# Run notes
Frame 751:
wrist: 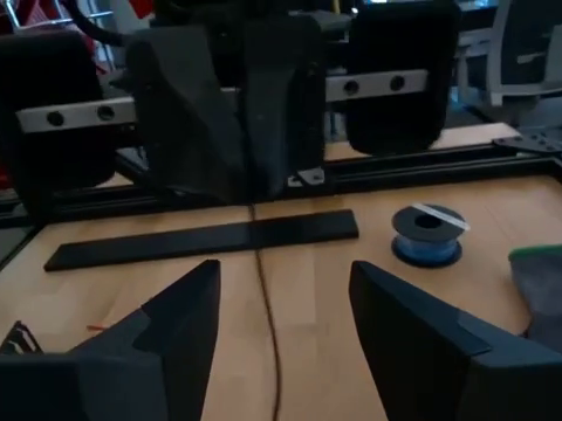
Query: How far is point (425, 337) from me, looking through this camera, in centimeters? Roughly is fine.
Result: 7
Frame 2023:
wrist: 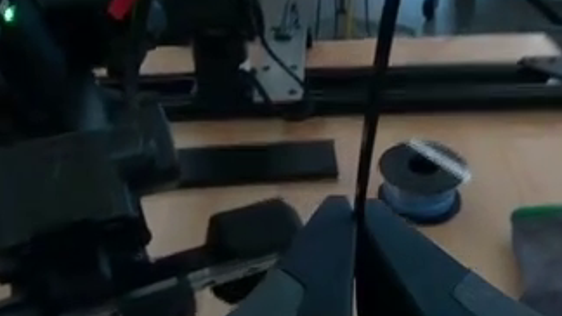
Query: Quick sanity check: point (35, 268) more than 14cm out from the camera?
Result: Yes.
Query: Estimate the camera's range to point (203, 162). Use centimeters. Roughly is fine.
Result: 52
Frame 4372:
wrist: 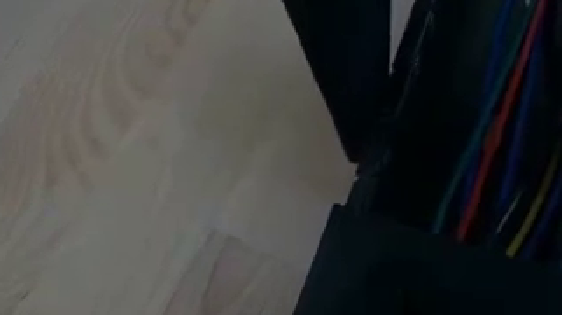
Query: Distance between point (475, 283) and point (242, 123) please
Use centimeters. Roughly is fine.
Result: 9
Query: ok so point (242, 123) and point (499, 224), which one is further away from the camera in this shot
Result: point (242, 123)
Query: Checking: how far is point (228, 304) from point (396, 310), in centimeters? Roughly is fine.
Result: 9
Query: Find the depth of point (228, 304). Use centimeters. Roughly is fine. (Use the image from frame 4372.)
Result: 16
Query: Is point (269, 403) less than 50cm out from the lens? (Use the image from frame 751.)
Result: Yes.
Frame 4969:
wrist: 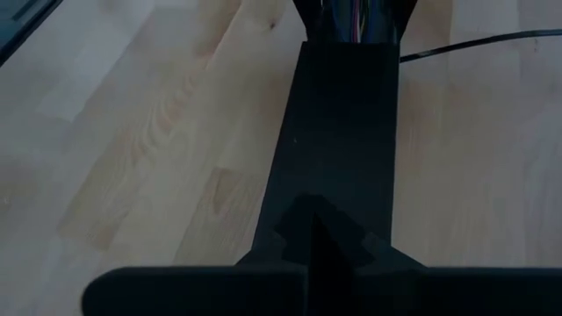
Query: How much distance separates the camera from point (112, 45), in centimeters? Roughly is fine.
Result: 22
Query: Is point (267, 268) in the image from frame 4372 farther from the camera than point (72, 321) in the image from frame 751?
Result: No.
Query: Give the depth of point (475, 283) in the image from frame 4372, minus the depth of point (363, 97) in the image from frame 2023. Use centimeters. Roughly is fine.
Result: -47
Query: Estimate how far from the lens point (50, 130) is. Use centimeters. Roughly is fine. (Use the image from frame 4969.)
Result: 20
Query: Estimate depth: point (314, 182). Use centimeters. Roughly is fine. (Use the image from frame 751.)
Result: 53
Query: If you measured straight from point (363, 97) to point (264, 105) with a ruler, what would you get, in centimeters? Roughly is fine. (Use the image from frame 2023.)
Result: 10
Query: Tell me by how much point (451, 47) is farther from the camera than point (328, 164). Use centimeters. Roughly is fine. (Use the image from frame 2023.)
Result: 18
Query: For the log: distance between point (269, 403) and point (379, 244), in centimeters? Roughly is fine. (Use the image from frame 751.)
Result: 22
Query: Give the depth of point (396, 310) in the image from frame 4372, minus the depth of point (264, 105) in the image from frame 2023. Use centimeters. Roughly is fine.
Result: -49
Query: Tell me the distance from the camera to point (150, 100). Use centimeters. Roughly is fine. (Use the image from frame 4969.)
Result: 20
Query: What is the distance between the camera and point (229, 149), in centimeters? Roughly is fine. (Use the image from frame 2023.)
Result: 53
